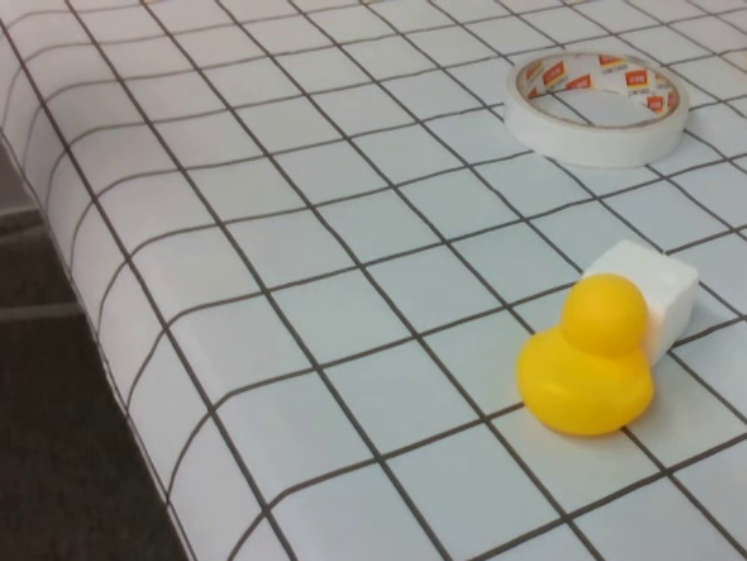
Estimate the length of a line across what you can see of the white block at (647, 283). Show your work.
Physical size ≈ 4.0 cm
Endpoints: (616, 244), (684, 330)
Size in the image = √((684 − 616)² + (330 − 244)²) = 110 px
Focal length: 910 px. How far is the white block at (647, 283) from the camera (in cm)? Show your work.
Distance = focal length × physical size ÷ size in the image = 910 × 4.0 ÷ 110 = 33.1 cm
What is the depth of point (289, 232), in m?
0.365
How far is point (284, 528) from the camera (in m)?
0.266
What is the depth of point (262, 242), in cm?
35.8
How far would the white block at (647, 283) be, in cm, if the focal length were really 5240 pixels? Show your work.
Distance = focal length × physical size ÷ size in the image = 5240 × 4.0 ÷ 110 = 190.5 cm
